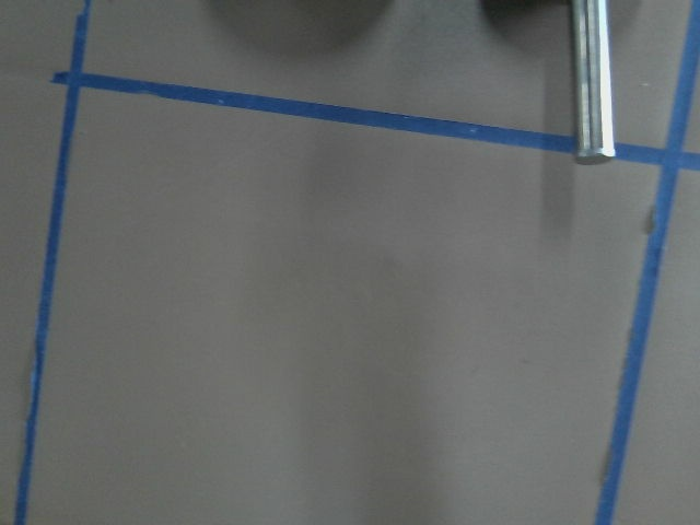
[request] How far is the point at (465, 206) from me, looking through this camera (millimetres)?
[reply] That's 323 mm.
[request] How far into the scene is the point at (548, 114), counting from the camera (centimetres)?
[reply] Approximately 31.4 cm.
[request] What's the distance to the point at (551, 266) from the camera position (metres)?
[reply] 0.316 m, roughly.
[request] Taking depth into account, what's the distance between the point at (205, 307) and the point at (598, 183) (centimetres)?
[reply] My estimate is 27.0 cm.
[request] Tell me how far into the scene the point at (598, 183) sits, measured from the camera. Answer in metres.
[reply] Roughly 0.310 m.
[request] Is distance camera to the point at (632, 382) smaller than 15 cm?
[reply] no
